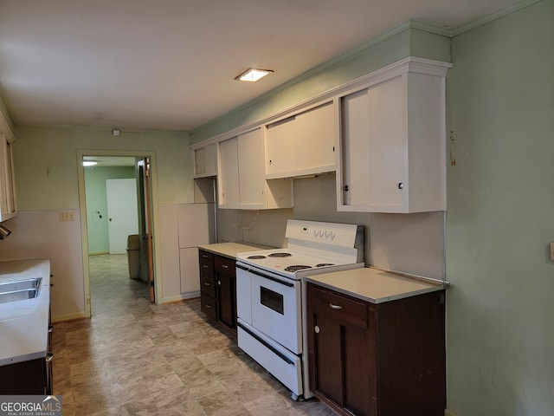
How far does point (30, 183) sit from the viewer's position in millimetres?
4297

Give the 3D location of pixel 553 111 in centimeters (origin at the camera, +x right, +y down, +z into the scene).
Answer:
(127, -44, 175)

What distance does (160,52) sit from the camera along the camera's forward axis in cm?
235

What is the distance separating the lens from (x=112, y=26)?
197 centimetres

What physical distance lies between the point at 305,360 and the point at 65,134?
3812 mm

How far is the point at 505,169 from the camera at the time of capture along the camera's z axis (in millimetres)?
1942

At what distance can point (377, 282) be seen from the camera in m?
2.33

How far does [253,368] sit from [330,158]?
1824 mm

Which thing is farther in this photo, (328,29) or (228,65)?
(228,65)

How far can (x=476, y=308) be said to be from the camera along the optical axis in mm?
2090

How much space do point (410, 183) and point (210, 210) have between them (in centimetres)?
369

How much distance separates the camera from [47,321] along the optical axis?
6.18 ft

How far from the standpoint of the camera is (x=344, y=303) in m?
2.19

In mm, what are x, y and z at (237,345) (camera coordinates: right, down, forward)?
(-372, 1295, 3607)

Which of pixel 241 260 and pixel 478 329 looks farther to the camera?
pixel 241 260

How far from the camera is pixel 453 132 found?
217cm

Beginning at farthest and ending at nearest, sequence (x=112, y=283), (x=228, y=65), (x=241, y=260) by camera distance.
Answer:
(x=112, y=283) → (x=241, y=260) → (x=228, y=65)

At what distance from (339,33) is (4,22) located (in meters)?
1.71

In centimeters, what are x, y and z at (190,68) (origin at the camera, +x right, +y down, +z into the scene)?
(-60, -97, 266)

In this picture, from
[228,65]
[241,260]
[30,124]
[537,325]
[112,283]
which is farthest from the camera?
[112,283]

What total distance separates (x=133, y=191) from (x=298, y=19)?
8.56 metres

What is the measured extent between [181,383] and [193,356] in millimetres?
466

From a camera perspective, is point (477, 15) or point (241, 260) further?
point (241, 260)
